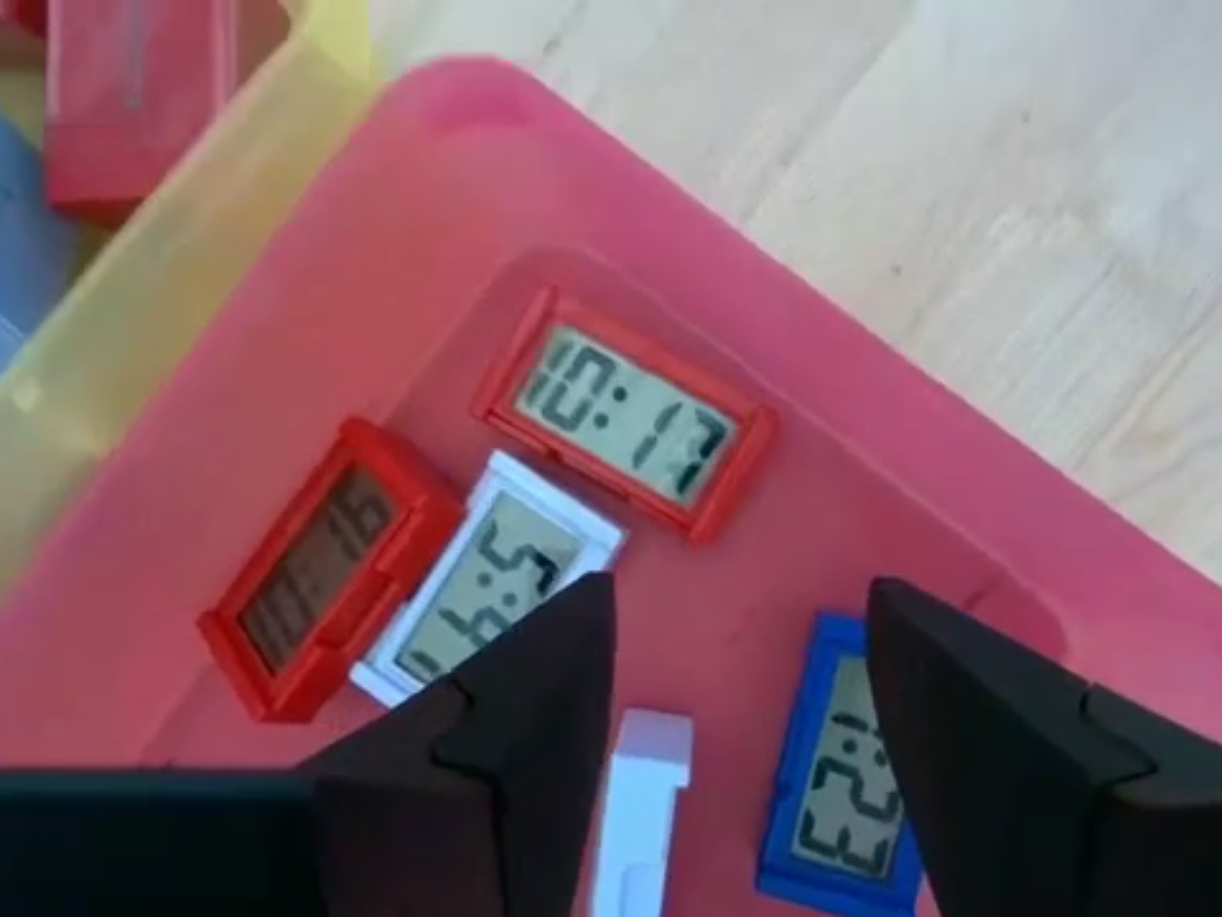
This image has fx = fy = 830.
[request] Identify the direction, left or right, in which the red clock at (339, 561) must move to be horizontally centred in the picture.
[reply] right
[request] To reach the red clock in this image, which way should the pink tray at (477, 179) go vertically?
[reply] down
